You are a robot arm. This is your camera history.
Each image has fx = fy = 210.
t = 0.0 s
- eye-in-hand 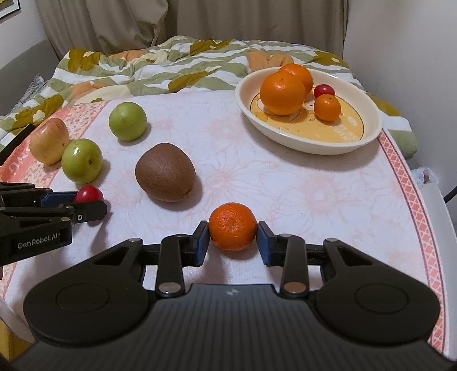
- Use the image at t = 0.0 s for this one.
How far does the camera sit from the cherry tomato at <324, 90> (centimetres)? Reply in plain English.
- From the lens, the cherry tomato at <324, 90> is about 26.8 cm away.
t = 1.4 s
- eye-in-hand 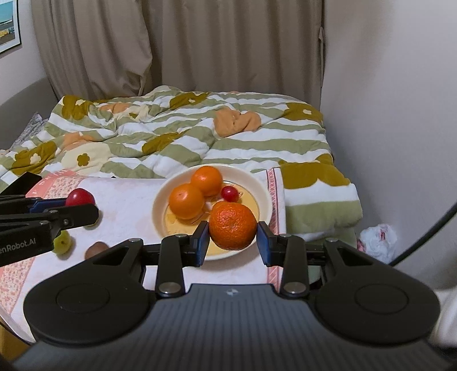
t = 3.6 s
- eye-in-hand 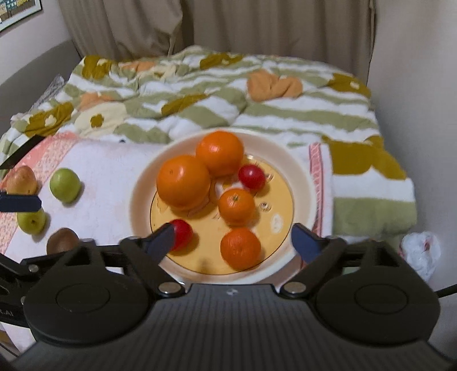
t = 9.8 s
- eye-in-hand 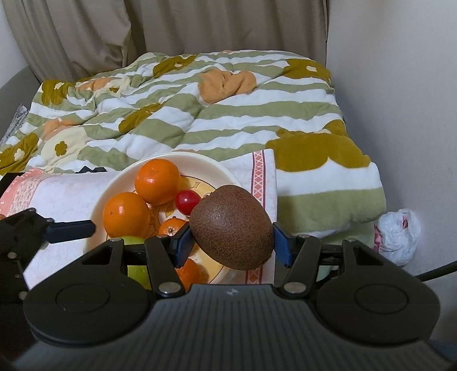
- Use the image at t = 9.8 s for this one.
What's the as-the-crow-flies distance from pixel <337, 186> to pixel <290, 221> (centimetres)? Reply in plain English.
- Straight-line distance, pixel <337, 186> to pixel <290, 221>: 10.7 cm.
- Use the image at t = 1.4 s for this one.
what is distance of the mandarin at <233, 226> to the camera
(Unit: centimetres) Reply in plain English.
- The mandarin at <233, 226> lies at roughly 12.8 cm from the camera.
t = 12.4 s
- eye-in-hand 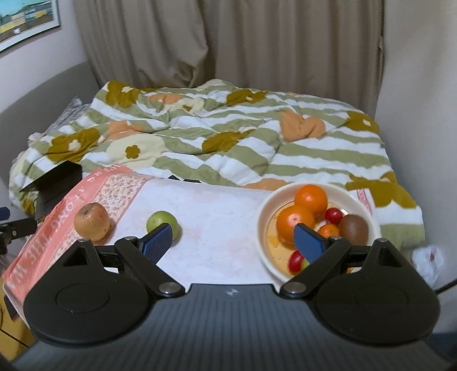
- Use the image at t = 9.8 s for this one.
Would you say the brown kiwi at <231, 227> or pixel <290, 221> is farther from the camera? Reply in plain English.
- Given the brown kiwi at <231, 227> and pixel <290, 221>, the farther one from the lens is pixel <290, 221>.
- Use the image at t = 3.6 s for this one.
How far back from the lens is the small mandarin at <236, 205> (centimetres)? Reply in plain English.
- Along the camera's viewing axis, the small mandarin at <236, 205> is 20.0 cm out.
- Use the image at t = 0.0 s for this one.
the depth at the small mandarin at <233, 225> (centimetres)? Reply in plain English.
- The depth at the small mandarin at <233, 225> is 12.9 cm.
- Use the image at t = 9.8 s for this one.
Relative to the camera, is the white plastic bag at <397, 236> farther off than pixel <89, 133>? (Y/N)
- N
